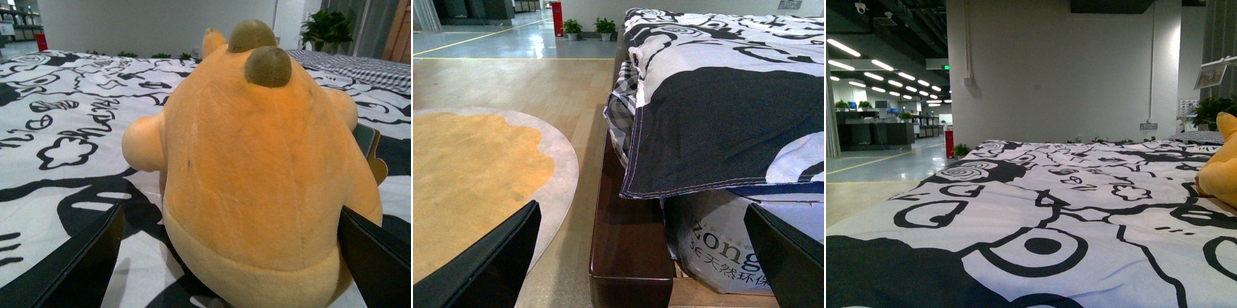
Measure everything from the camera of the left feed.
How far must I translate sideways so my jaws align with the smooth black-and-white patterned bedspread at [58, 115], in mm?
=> 245 millimetres left
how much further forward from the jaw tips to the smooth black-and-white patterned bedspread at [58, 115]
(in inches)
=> ~12.2 inches
